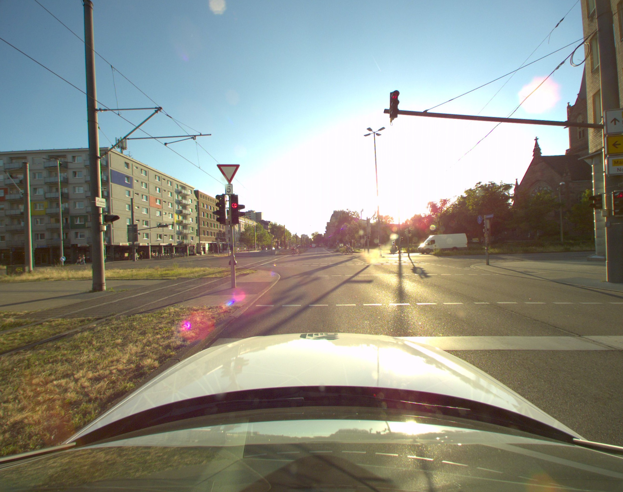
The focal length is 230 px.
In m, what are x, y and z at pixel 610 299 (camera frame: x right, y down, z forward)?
(7.89, 1.44, 6.24)

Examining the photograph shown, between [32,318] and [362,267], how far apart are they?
14.0 m

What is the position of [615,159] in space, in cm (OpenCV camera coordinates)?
(1035, -290, 805)

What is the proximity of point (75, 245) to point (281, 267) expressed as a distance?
163 ft

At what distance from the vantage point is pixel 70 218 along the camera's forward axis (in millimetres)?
43241

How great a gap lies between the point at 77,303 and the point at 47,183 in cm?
5720

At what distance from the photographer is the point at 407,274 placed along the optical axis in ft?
38.4

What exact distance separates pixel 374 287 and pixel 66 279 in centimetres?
1569

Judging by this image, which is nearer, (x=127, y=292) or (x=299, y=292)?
(x=299, y=292)

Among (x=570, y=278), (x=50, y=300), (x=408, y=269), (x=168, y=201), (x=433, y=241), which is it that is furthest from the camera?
(x=168, y=201)

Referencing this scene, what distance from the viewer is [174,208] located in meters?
62.4

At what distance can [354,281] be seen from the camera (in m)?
9.62

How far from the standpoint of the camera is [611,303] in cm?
572

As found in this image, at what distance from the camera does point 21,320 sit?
541 centimetres

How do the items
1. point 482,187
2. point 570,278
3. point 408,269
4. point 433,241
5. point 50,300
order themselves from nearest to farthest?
point 50,300 < point 570,278 < point 408,269 < point 433,241 < point 482,187

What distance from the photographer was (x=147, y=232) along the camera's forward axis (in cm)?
5216

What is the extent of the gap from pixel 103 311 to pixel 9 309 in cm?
288

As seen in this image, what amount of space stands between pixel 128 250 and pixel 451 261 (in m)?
57.5

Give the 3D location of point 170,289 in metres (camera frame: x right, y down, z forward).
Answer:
(-5.73, 1.74, 9.20)

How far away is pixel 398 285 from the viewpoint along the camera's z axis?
8.54 meters

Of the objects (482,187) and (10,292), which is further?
(482,187)

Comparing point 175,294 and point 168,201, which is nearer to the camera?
point 175,294

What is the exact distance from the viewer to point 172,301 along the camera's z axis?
682 centimetres
